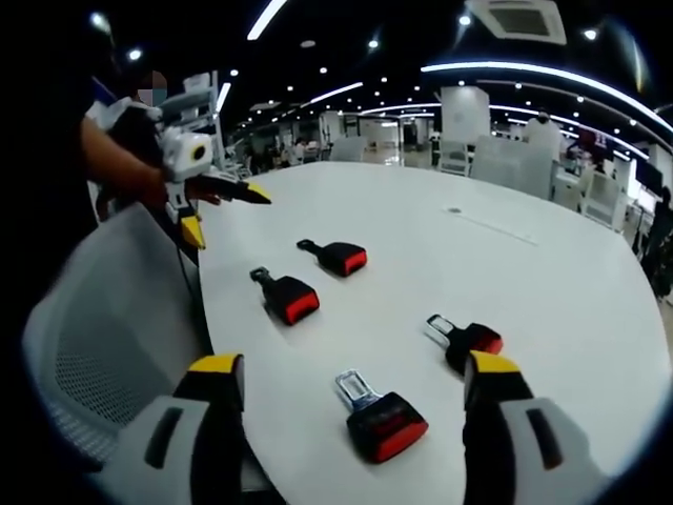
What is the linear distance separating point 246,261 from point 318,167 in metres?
1.31

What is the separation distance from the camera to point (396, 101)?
529.3cm

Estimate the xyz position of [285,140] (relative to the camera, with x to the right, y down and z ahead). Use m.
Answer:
(-1.826, -3.589, 5.922)

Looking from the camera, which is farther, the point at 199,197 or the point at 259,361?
the point at 199,197

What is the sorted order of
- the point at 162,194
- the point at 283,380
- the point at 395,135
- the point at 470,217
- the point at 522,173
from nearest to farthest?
1. the point at 283,380
2. the point at 162,194
3. the point at 470,217
4. the point at 522,173
5. the point at 395,135

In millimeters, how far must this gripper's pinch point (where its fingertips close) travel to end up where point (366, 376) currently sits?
81

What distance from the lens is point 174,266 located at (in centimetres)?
31.7

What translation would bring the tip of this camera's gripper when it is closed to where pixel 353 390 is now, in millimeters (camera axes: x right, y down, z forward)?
(4, 58, 49)

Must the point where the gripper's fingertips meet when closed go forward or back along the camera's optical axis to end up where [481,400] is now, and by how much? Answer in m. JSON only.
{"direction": "back", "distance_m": 0.062}

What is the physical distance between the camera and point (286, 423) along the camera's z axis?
0.15 meters

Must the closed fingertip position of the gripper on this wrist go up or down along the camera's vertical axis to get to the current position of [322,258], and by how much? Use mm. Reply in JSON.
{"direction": "up", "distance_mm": 61}

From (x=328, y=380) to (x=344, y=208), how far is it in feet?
1.62

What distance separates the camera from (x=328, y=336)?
235 millimetres

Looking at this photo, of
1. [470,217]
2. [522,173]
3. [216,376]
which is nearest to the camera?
[216,376]

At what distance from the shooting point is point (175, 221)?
0.749ft

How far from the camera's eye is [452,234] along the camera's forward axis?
42.9 cm

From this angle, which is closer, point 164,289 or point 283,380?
point 283,380

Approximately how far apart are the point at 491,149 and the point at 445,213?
796mm

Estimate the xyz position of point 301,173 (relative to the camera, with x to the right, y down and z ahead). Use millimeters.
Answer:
(-296, -571, 1396)

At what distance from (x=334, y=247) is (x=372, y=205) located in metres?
0.31

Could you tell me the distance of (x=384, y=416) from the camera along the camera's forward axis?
128mm

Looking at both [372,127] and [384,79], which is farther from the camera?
[372,127]

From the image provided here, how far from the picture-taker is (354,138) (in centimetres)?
171.2

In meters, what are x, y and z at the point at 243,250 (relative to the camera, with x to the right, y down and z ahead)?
(-0.217, -0.015, 0.437)

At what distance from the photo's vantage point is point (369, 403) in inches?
5.98

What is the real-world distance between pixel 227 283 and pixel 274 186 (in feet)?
2.77

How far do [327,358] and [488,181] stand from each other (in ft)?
3.96
